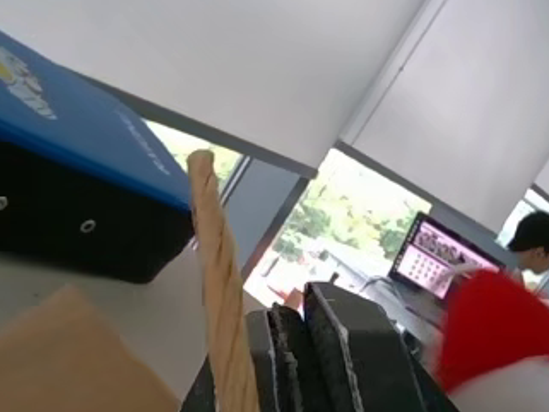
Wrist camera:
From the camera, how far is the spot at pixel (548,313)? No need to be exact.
Approximately 19 centimetres.
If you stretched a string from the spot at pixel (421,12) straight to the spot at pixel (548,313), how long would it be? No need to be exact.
Approximately 163 centimetres.
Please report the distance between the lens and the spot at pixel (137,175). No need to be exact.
Approximately 58 centimetres.
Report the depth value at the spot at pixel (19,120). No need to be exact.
Approximately 47 centimetres.
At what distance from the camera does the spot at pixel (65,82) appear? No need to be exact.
Approximately 62 centimetres.
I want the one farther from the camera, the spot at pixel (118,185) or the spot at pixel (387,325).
The spot at pixel (118,185).
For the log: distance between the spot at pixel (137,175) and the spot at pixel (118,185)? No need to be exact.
Approximately 3 centimetres.
